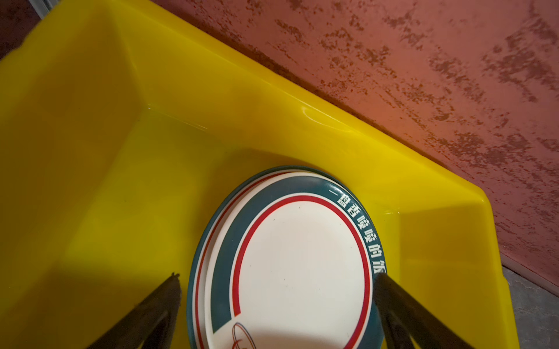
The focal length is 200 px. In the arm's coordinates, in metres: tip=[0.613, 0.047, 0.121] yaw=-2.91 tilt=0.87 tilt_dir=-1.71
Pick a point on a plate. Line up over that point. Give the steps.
Plate: pixel (295, 262)
Going straight down, the gripper lands at: (239, 270)
Gap right in the image ≈ 0.054 m
Gap up in the image ≈ 0.004 m
Image right, in the arm's axes = (cos(yaw), sin(yaw)) = (cos(-2.91), sin(-2.91)) = (-0.973, -0.230)
Image up, in the arm's axes = (-sin(yaw), cos(yaw)) = (0.230, -0.973)
Move = gap right × image right + gap up × image up = 0.054 × (-0.973, -0.230) + 0.004 × (0.230, -0.973) = (-0.052, -0.016) m
New position = tip + move = (0.613, 0.047) + (-0.052, -0.016) = (0.561, 0.031) m
Distance to move = √((-0.052)² + (-0.016)²) = 0.054 m
Lined up already (within 0.02 m)? 0.054 ≥ 0.02, so no
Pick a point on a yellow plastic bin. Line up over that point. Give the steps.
Yellow plastic bin: pixel (144, 118)
Going straight down, the gripper lands at: (239, 270)
Gap right in the image ≈ -0.089 m
Gap up in the image ≈ 0.122 m
Image right, in the arm's axes = (cos(yaw), sin(yaw)) = (cos(-2.91), sin(-2.91)) = (-0.973, -0.230)
Image up, in the arm's axes = (-sin(yaw), cos(yaw)) = (0.230, -0.973)
Move = gap right × image right + gap up × image up = -0.089 × (-0.973, -0.230) + 0.122 × (0.230, -0.973) = (0.115, -0.098) m
New position = tip + move = (0.613, 0.047) + (0.115, -0.098) = (0.728, -0.051) m
Distance to move = √(0.115² + (-0.098)²) = 0.151 m
Lined up already (within 0.02 m)? 0.151 ≥ 0.02, so no
